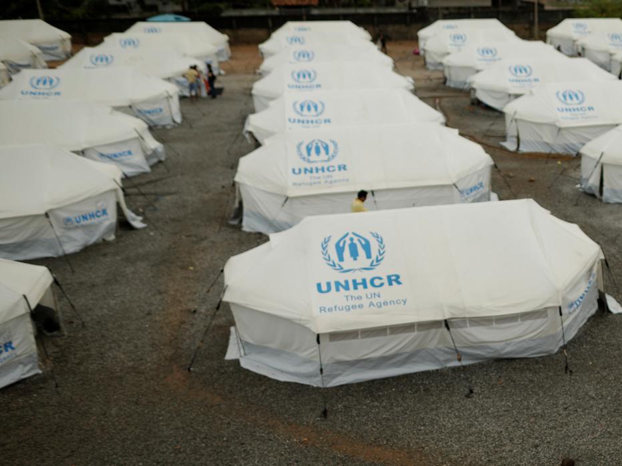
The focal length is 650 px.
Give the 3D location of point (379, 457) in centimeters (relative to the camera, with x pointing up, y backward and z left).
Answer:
(-323, -936, -98)

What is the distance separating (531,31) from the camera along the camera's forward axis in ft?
151

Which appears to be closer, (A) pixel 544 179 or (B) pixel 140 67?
(A) pixel 544 179

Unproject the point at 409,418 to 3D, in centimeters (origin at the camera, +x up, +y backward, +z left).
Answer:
(-287, -1007, -152)

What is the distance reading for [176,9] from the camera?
49207 mm

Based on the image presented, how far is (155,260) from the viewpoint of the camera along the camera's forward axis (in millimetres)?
15696

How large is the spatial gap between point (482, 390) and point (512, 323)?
1285mm

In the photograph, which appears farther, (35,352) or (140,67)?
(140,67)

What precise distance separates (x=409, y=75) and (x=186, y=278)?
25114 mm

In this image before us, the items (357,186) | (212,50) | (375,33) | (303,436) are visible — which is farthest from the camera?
(375,33)

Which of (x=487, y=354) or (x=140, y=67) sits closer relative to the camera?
(x=487, y=354)

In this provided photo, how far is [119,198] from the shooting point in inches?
673

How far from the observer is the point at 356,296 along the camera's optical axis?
1086 centimetres

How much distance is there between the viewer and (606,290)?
43.0ft

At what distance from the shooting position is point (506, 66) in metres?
26.9

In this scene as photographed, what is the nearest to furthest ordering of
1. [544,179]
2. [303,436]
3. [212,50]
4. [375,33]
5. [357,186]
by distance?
[303,436] < [357,186] < [544,179] < [212,50] < [375,33]

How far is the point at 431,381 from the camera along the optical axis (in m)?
10.8

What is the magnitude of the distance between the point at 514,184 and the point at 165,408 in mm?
12896

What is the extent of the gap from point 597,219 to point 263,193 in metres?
8.69

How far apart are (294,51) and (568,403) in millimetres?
25813

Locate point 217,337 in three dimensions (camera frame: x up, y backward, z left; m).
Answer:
(-1.96, -12.39, 1.74)

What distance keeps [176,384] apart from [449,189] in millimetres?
8714

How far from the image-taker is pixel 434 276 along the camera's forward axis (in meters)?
11.1
